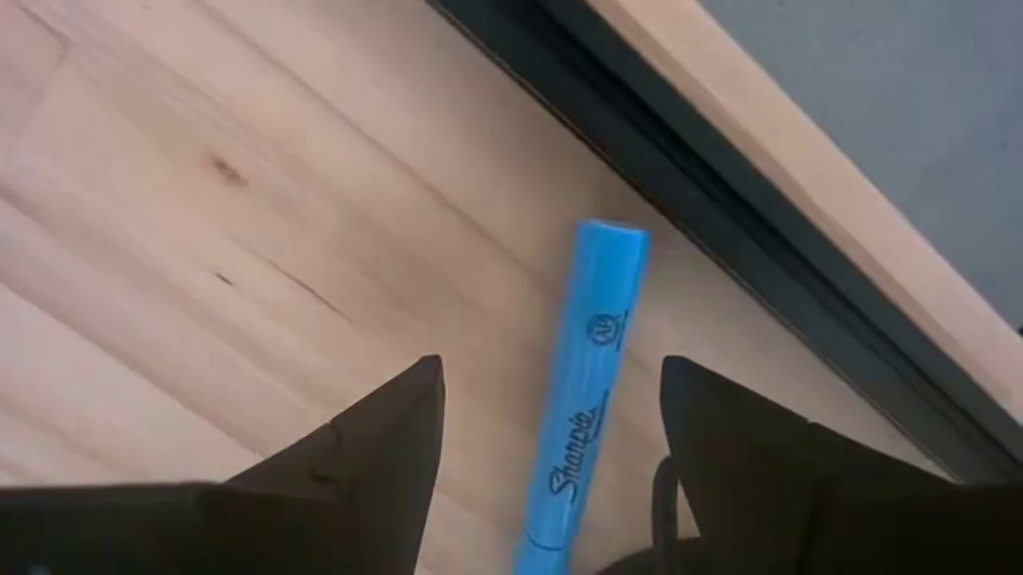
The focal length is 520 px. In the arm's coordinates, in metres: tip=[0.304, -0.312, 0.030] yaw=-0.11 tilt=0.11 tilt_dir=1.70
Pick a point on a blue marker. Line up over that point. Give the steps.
Blue marker: pixel (613, 246)
Where the gripper would land: (547, 322)
Error right in the picture ≈ 0.014 m
Error up in the picture ≈ 0.025 m
Picture right, in the arm's axes = (cos(yaw), sin(yaw)) = (cos(-0.11), sin(-0.11)) = (0.994, -0.110)
Picture up, in the arm's axes = (-sin(yaw), cos(yaw)) = (0.110, 0.994)
Move = error right · picture right + error up · picture up = 0.014 · (0.994, -0.110) + 0.025 · (0.110, 0.994) = (0.017, 0.023) m
New position = tip + move = (0.304, -0.312) + (0.017, 0.023) = (0.321, -0.289) m
Length of the move = √(0.017² + 0.023²) = 0.029 m
Already lined up (within 0.02 m)? 0.029 ≥ 0.02, so no
